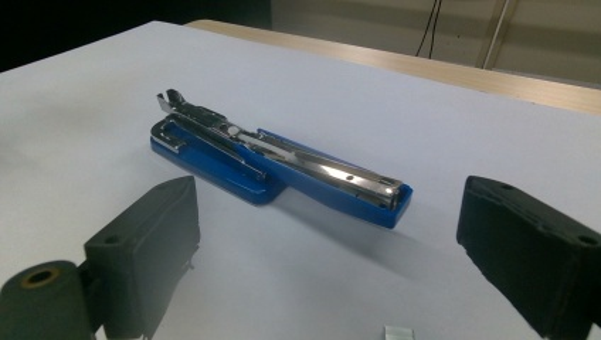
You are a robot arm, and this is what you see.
> What's the range from the camera to the surface at x=399, y=298?
15 centimeters
> How far off is the surface at x=486, y=68 from whoever took this picture?
126 centimeters
> Need depth of the surface at x=471, y=281 from the camera.
16 centimeters
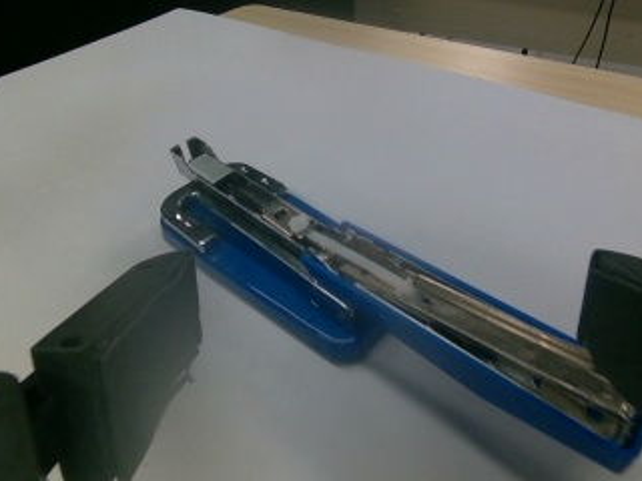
> What's the range from the camera to the surface at x=360, y=155?
26 centimeters
> How far off is the surface at x=602, y=411 from whoever took this picture?
10 centimeters
> Need depth of the surface at x=494, y=343 from the camera.
12 centimeters
